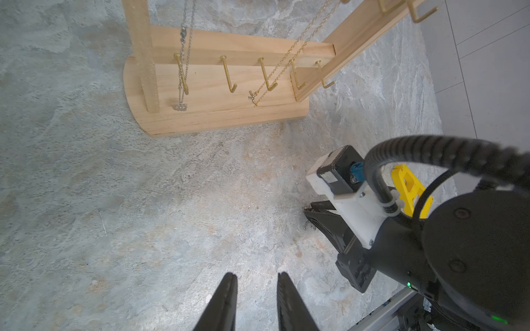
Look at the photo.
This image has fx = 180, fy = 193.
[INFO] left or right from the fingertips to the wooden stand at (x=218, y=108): Left
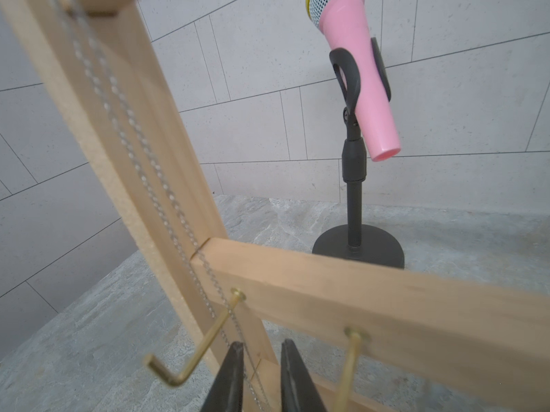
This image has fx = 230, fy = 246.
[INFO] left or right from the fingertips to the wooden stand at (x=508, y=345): Right
